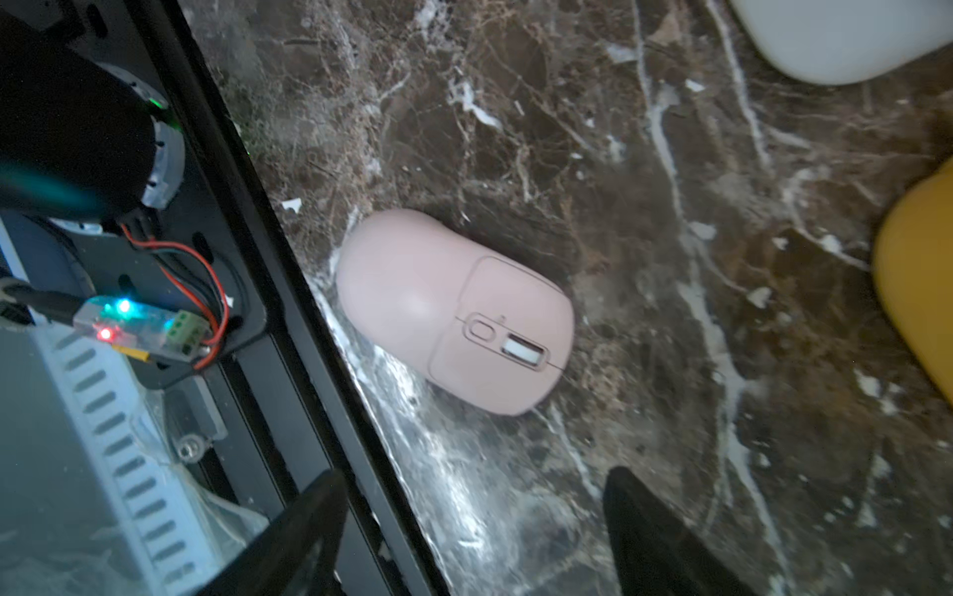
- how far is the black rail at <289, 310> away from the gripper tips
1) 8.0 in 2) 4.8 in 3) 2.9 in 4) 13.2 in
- 2
